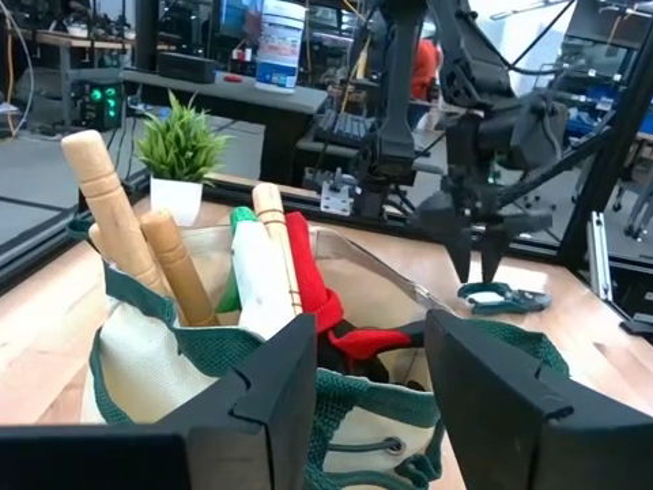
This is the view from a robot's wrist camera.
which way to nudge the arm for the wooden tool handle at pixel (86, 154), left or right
left
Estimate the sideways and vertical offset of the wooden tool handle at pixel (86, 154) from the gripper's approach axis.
left 11.6 centimetres, up 2.9 centimetres
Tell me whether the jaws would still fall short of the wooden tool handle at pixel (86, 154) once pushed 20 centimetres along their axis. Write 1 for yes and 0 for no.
0
